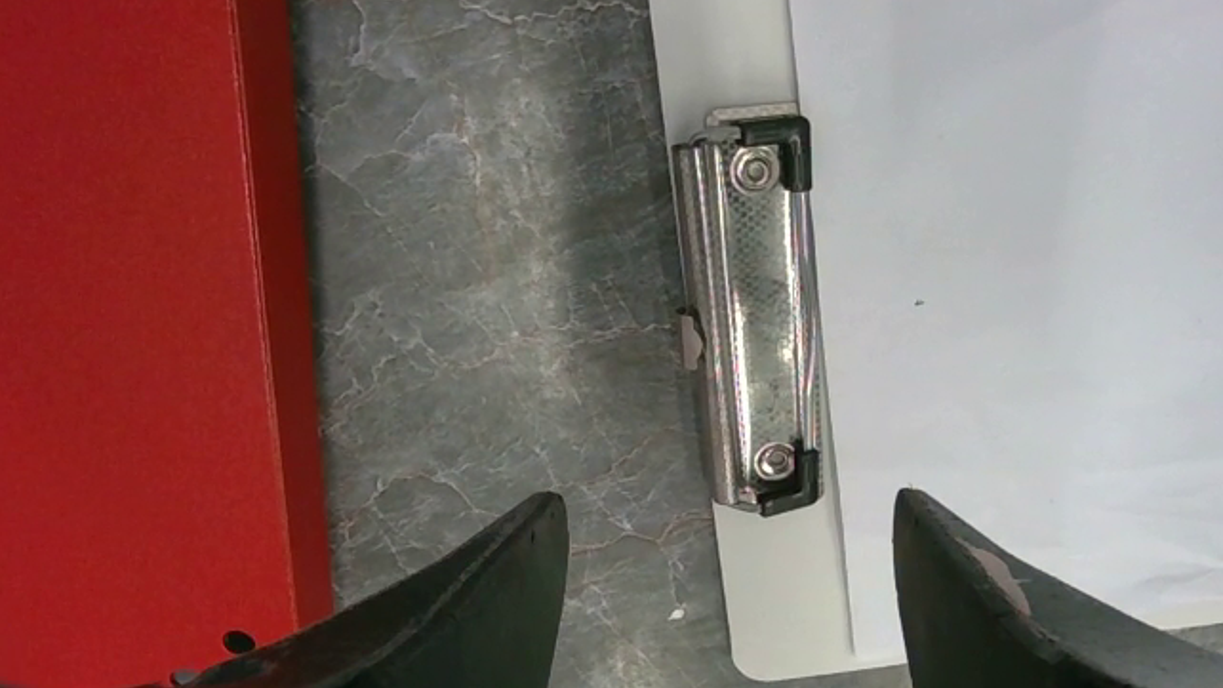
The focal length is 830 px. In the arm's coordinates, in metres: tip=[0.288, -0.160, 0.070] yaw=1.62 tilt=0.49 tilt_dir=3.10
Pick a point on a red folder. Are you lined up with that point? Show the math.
Red folder: at (120, 490)
Spot straight below the gripper: (716, 396)
Offset right in the picture ≈ -0.136 m
Offset up in the picture ≈ -0.012 m
Picture right, in the arm's axes = (cos(yaw), sin(yaw)) = (cos(1.62), sin(1.62)) = (-0.049, 0.999)
Picture up, in the arm's axes = (-sin(yaw), cos(yaw)) = (-0.999, -0.049)
Move = offset right × picture right + offset up × picture up = -0.136 × (-0.049, 0.999) + (-0.012) × (-0.999, -0.049) = (0.019, -0.135) m
New position = tip + move = (0.288, -0.160) + (0.019, -0.135) = (0.307, -0.295) m
Distance to move = √(0.019² + (-0.135)²) = 0.136 m
Lined up (within 0.02 m)? 0.136 ≥ 0.02, so no
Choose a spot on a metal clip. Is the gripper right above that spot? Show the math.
Metal clip: at (743, 168)
Spot straight below the gripper: (716, 396)
Offset right in the picture ≈ 0.008 m
Offset up in the picture ≈ 0.054 m
Picture right, in the arm's axes = (cos(yaw), sin(yaw)) = (cos(1.62), sin(1.62)) = (-0.049, 0.999)
Picture up, in the arm's axes = (-sin(yaw), cos(yaw)) = (-0.999, -0.049)
Move = offset right × picture right + offset up × picture up = 0.008 × (-0.049, 0.999) + 0.054 × (-0.999, -0.049) = (-0.054, 0.005) m
New position = tip + move = (0.288, -0.160) + (-0.054, 0.005) = (0.234, -0.155) m
Distance to move = √((-0.054)² + 0.005²) = 0.054 m
Lined up (within 0.02 m)? 0.054 ≥ 0.02, so no
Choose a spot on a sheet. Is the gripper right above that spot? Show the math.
Sheet: at (1176, 162)
Spot straight below the gripper: (716, 396)
Offset right in the picture ≈ 0.106 m
Offset up in the picture ≈ 0.054 m
Picture right, in the arm's axes = (cos(yaw), sin(yaw)) = (cos(1.62), sin(1.62)) = (-0.049, 0.999)
Picture up, in the arm's axes = (-sin(yaw), cos(yaw)) = (-0.999, -0.049)
Move = offset right × picture right + offset up × picture up = 0.106 × (-0.049, 0.999) + 0.054 × (-0.999, -0.049) = (-0.059, 0.103) m
New position = tip + move = (0.288, -0.160) + (-0.059, 0.103) = (0.229, -0.057) m
Distance to move = √((-0.059)² + 0.103²) = 0.119 m
Lined up (within 0.02 m)? 0.119 ≥ 0.02, so no
